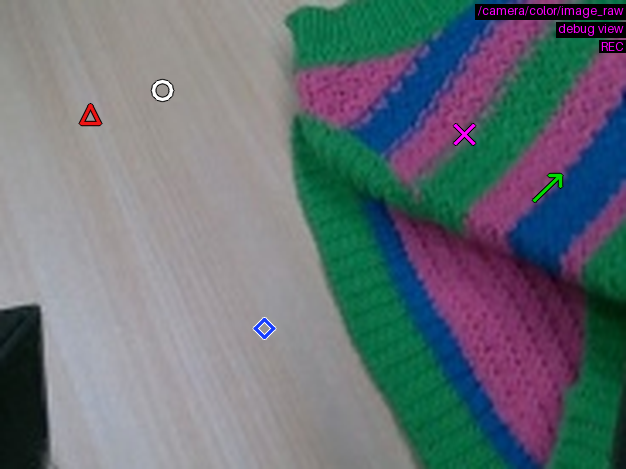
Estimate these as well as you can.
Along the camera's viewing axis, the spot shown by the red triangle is 25 cm out.
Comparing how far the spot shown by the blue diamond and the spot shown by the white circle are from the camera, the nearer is the spot shown by the blue diamond.
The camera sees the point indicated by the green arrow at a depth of 20 cm.
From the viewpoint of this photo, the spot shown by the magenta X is 21 cm away.
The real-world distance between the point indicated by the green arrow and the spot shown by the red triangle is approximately 15 cm.
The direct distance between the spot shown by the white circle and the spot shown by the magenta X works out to 10 cm.
